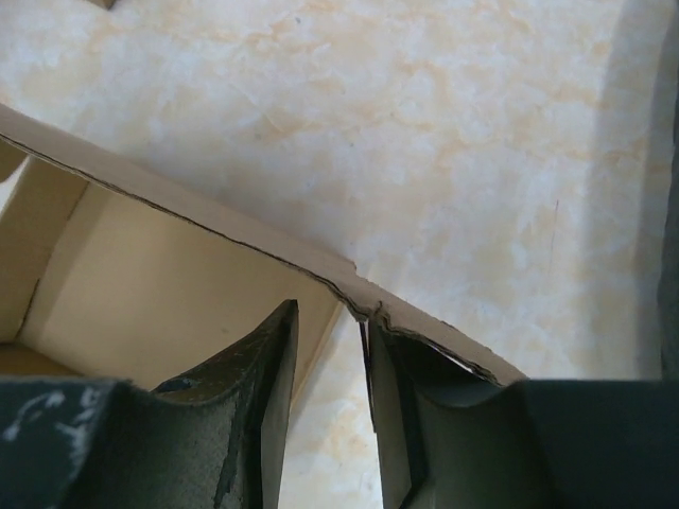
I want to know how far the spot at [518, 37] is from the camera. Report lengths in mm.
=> 386
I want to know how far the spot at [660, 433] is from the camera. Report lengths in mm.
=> 32
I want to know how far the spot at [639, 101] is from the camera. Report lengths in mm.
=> 377
